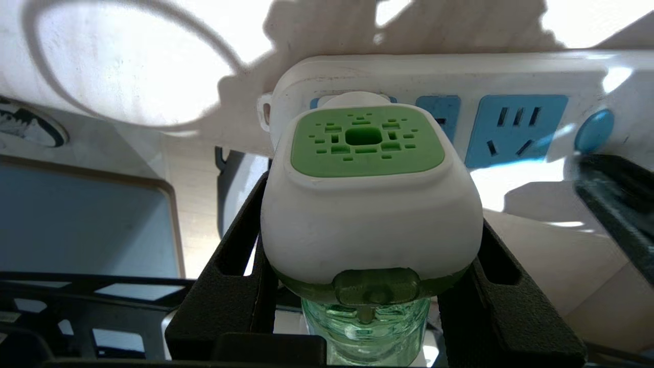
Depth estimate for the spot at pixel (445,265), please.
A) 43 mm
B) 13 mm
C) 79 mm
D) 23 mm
C)
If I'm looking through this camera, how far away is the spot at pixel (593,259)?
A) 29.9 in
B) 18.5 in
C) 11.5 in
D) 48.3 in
D)
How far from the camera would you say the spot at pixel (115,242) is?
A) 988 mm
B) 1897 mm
A)
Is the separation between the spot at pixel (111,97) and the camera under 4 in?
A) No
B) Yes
A)
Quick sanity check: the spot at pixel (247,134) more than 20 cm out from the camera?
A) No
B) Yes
A)
